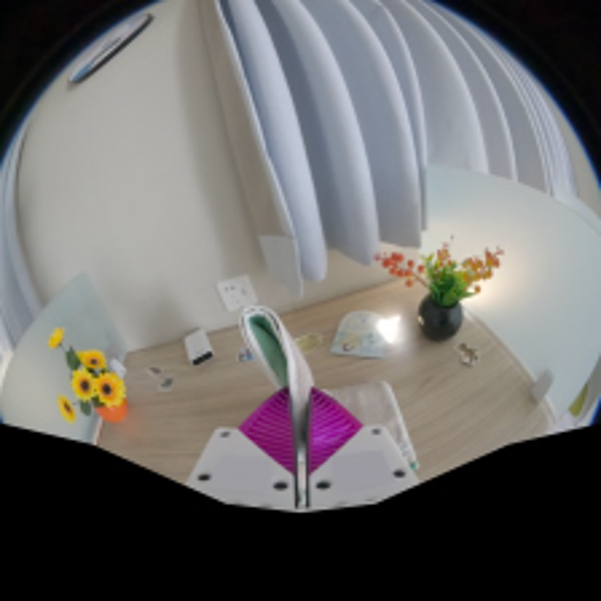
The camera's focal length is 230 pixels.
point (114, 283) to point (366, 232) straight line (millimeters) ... 660
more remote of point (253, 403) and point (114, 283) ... point (114, 283)
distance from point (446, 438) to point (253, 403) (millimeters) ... 350
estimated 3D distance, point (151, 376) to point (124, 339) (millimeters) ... 210
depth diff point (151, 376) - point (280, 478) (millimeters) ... 447
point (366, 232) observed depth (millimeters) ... 418
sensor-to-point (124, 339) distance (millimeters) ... 599
